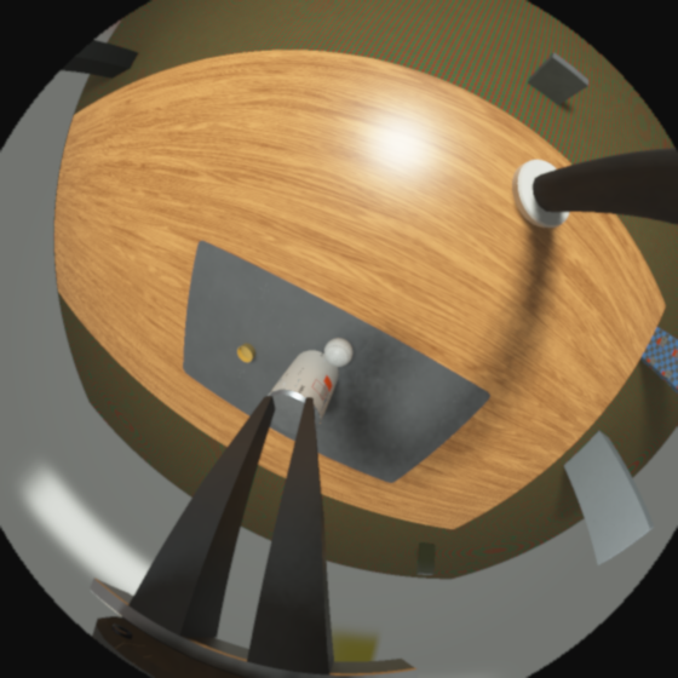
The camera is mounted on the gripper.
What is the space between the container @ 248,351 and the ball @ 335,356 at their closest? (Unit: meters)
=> 0.13 m
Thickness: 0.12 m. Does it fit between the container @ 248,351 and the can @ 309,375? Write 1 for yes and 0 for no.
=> 0
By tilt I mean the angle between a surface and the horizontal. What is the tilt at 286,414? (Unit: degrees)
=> 0 degrees
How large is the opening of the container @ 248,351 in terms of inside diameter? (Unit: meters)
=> 0.03 m
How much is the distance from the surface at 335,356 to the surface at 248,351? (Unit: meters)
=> 0.17 m
